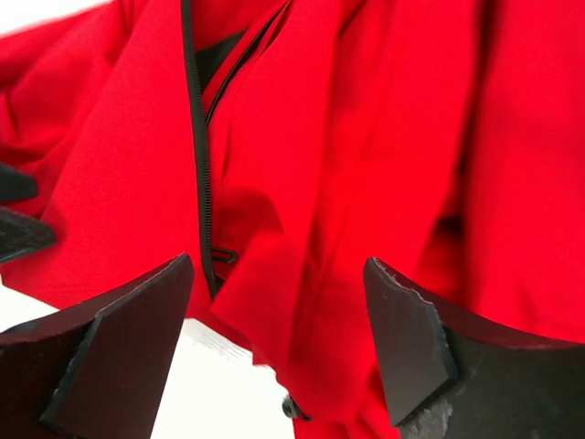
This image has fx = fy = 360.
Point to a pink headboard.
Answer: Pink headboard not found
For this image, determine the depth of the dark zipper near column 197, row 155. In cm, please. Roughly is fine. Digits only.
Answer: 19
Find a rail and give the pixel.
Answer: No rail visible
